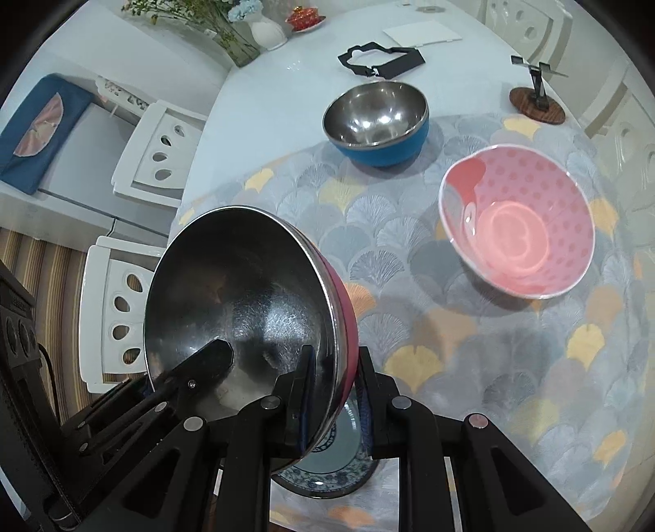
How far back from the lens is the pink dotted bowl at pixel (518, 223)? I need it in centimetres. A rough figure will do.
19 centimeters
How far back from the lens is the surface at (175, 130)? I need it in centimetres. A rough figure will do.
55 centimeters
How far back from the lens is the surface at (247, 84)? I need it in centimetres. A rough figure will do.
49 centimeters
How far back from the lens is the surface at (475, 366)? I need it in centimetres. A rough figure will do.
19 centimeters
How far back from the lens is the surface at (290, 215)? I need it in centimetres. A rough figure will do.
31 centimeters
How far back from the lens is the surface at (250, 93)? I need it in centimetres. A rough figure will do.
46 centimeters
